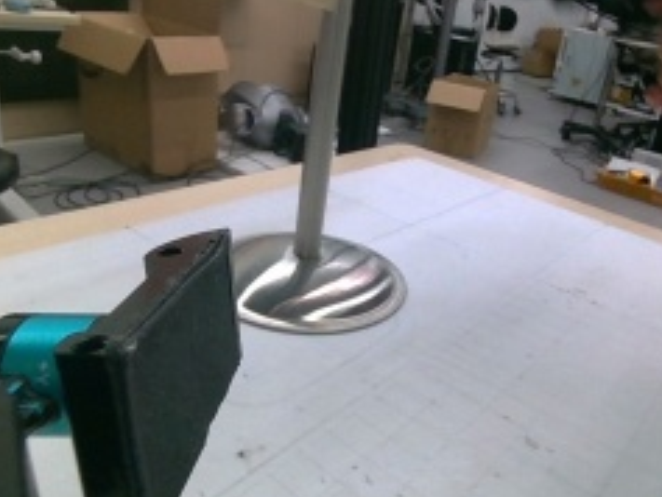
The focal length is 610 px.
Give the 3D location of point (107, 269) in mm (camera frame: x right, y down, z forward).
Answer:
(-150, 14, 432)

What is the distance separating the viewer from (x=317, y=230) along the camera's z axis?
0.427 meters

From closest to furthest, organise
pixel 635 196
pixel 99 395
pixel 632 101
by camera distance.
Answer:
1. pixel 99 395
2. pixel 635 196
3. pixel 632 101

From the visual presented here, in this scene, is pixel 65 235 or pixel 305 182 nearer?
pixel 305 182

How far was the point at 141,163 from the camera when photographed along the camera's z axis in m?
2.370

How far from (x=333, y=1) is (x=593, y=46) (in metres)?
4.018

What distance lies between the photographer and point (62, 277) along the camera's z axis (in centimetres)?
41.7

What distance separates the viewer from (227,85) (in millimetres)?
2987

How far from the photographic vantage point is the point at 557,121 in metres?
3.891

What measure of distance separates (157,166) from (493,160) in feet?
5.416

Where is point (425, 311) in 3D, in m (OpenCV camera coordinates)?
(0.067, 0.044, 0.422)

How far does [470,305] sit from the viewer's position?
43.3 cm

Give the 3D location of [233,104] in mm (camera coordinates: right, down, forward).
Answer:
(-414, -624, 2678)

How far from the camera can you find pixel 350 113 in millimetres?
1572

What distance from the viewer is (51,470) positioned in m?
0.274

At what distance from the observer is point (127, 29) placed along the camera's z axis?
2278mm

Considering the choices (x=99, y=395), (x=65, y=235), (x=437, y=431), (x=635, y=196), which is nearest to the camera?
(x=99, y=395)

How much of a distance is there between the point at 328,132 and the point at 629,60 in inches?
155.10

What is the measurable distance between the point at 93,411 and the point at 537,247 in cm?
52.4

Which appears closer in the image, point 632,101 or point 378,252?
point 378,252

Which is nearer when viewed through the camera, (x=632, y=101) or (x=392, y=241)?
(x=392, y=241)

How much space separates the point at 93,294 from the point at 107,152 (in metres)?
2.263

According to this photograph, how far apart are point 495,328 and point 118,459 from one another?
36.8 centimetres
